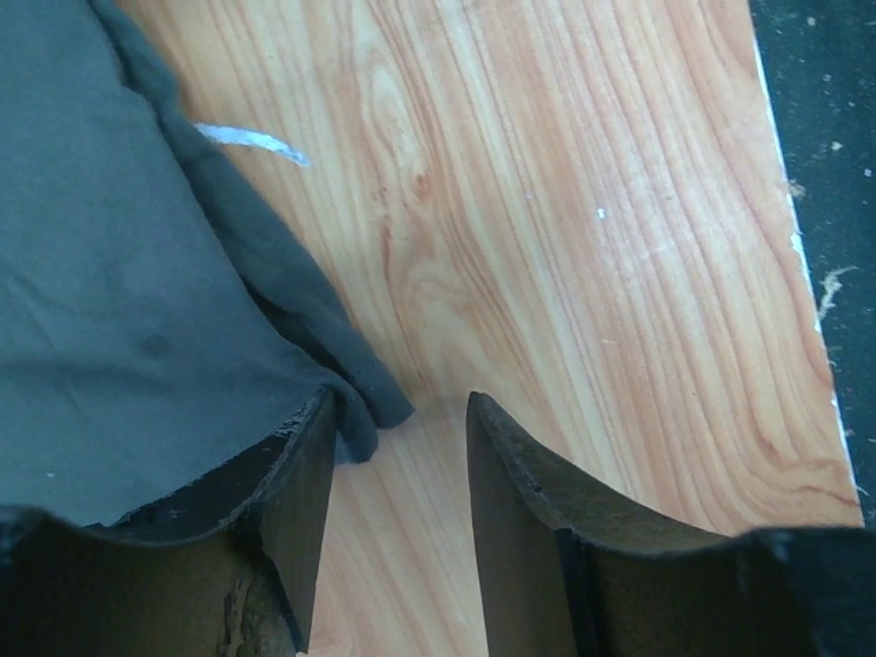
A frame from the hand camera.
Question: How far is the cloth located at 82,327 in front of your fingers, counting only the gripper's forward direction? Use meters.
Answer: That'd be 0.019 meters.

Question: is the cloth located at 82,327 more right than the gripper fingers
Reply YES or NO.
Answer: NO

